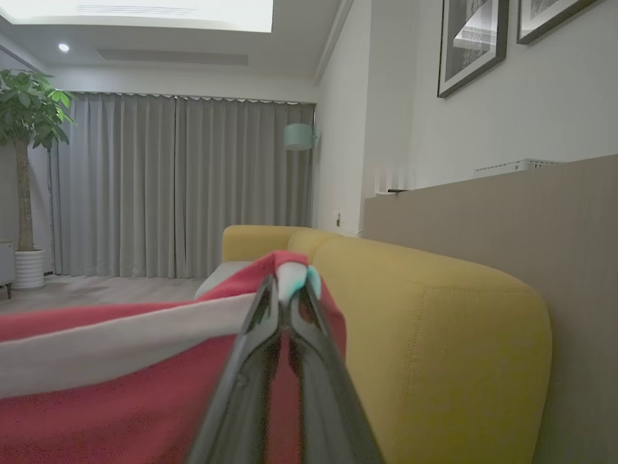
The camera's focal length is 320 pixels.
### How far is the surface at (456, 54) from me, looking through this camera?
4.7 feet or so.

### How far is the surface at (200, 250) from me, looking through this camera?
11.5 feet or so.

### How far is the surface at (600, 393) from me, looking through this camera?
1.7 feet or so.

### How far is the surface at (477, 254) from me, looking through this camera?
2.9 feet or so.

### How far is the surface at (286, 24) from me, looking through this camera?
8.9 feet or so.

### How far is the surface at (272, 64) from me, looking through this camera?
11.0 feet or so.

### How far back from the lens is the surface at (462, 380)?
About 1.8 feet.

